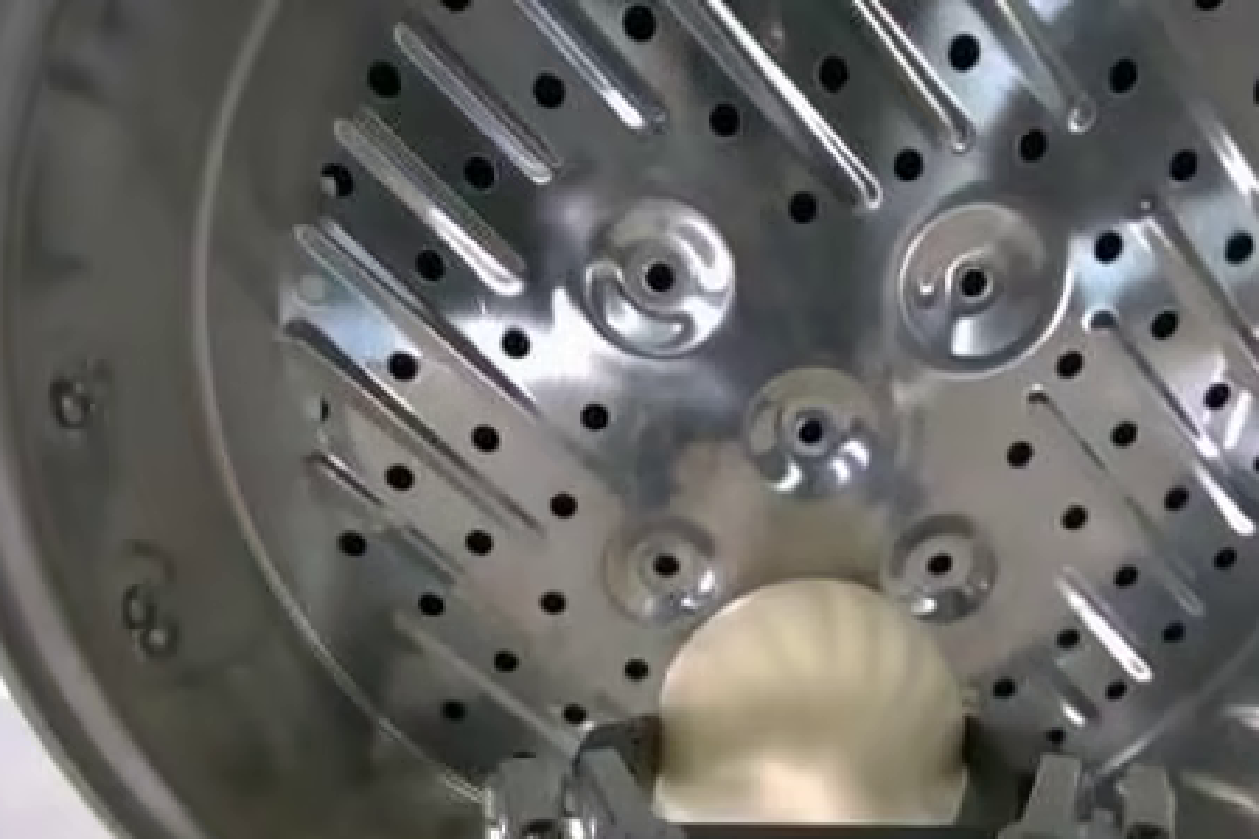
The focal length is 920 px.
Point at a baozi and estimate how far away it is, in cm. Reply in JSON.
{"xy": [811, 697], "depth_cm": 22.8}
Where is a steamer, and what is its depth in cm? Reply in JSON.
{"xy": [88, 422], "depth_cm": 17.2}
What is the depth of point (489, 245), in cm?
20.4
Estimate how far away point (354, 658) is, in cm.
24.7
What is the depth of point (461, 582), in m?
0.240
